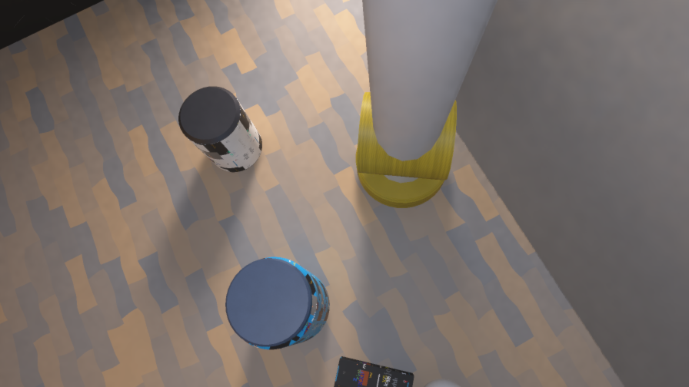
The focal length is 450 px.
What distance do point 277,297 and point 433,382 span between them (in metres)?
0.21

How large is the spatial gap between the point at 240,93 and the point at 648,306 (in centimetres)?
73.9

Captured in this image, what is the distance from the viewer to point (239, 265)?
581 millimetres

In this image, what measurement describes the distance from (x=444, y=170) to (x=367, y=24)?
9.86 inches

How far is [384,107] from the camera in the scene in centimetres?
33.9

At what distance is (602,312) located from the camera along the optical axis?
0.91 metres

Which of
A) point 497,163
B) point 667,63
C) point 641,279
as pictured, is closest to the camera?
point 667,63

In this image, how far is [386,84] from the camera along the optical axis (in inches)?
11.55

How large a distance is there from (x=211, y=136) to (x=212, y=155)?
4.5 cm

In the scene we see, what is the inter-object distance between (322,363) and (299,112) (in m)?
0.34

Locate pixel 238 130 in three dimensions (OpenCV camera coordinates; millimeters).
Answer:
(-124, -74, 528)

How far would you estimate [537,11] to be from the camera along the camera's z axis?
642mm

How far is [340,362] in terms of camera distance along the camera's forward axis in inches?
20.20

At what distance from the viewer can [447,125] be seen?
0.46 metres

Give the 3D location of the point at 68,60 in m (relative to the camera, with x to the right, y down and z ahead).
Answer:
(-0.421, -0.204, 0.688)

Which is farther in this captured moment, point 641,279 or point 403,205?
point 641,279

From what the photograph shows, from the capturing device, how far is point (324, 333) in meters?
0.55

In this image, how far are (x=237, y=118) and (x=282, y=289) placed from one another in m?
0.21

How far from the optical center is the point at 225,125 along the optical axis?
51.5 cm

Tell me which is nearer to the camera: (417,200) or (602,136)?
(417,200)

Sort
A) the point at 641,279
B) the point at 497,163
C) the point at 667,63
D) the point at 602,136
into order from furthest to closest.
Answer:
the point at 497,163 → the point at 641,279 → the point at 602,136 → the point at 667,63

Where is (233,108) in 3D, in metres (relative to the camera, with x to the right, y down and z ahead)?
(-0.128, -0.098, 0.520)
